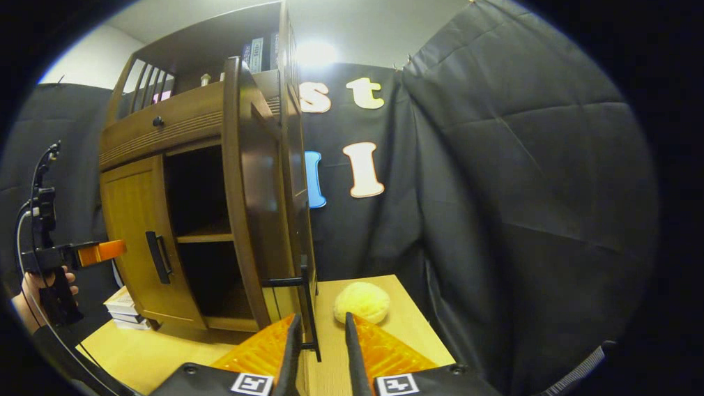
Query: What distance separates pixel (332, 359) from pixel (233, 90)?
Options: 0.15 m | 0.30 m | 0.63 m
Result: 0.63 m
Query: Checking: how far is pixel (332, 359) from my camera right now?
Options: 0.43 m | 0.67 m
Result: 0.43 m
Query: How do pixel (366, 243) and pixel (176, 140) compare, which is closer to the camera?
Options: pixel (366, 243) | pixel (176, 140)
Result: pixel (176, 140)
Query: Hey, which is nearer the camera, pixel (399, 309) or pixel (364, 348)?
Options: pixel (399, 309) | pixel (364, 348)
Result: pixel (364, 348)
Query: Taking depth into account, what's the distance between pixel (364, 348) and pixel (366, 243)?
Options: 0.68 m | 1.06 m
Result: 1.06 m
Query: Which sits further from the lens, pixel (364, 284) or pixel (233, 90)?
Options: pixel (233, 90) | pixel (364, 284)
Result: pixel (364, 284)
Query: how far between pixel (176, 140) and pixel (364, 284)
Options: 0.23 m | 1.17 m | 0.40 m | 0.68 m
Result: 0.68 m
